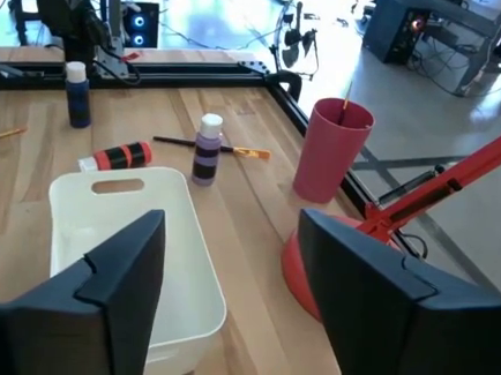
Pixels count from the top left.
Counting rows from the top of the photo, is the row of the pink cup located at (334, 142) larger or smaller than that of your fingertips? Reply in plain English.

The row number is smaller for the pink cup located at (334, 142).

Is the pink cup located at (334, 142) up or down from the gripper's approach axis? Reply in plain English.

To aim directly at the pink cup located at (334, 142), the end effector must shift, in its own frame, down.

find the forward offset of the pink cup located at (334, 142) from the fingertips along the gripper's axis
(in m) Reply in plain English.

The along-axis distance from the fingertips to the pink cup located at (334, 142) works out to 0.341 metres.

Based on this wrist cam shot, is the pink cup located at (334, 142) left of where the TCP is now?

Nope

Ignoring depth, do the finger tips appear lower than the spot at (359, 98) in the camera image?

Yep.

